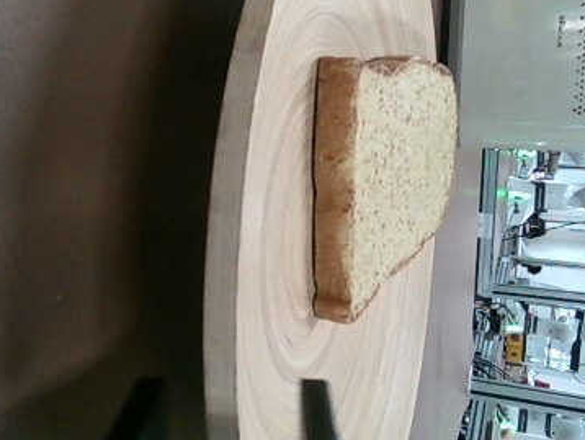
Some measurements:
What's the length of the vector from pixel (487, 38) to the toast @ (383, 184)? I need it in centimeters. Answer in JSON. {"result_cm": 46.3}
Give me the range from the camera to the toast @ (383, 184). I need it in centimeters. Answer in JSON. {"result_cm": 29.1}
If I'm looking through this camera, how far away is the plate @ (267, 291)? I need it in centimeters. Answer in JSON. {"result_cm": 22.7}
i need the depth for pixel (208, 166)
I need it in centimeters. Answer in JSON. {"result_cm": 21.5}
Quick check: how far is pixel (262, 272) from the plate @ (267, 291)? I need it in centimeters. Answer in JSON. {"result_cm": 1.0}
How far into the scene is pixel (213, 213), counting from the camera? I need it in centimeters. Answer in JSON. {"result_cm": 13.8}
what depth is pixel (376, 144) at
I need it in centimeters. Answer in JSON. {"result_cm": 27.8}
Judge whether pixel (306, 202) lies more than 15 cm away from the camera. Answer in JSON. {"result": true}
